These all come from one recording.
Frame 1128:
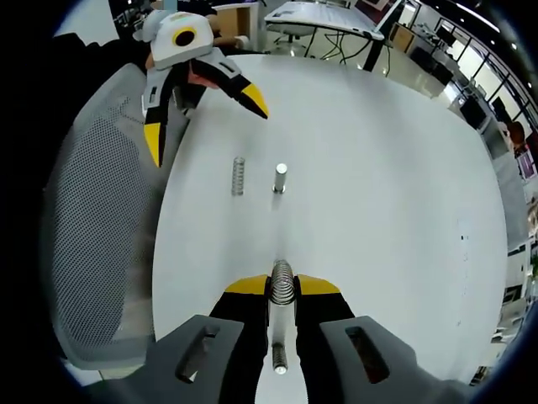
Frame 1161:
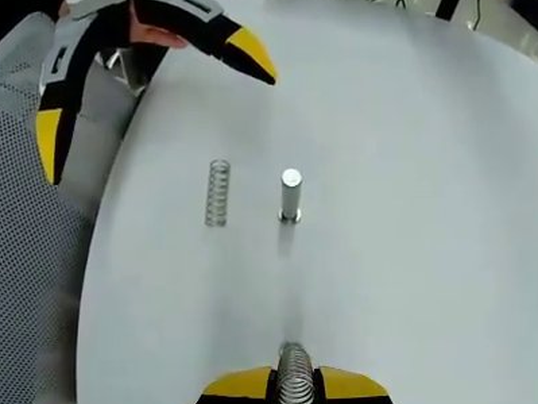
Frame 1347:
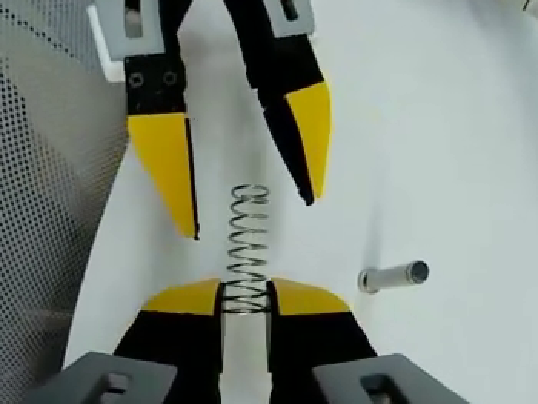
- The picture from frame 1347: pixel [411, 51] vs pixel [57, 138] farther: Pixel [411, 51].
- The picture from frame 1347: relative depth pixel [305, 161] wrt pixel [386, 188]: -8.8 cm.
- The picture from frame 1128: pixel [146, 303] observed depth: 18.4 cm.
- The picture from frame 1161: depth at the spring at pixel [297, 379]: 10.1 cm.
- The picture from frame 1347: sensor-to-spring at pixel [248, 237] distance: 19.6 cm.
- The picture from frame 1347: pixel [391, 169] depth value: 22.2 cm.
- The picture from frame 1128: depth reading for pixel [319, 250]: 21.4 cm.
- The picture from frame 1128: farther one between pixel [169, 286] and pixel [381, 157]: Pixel [381, 157].
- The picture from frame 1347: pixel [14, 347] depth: 15.2 cm.
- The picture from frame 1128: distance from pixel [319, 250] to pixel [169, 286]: 20.7 cm.
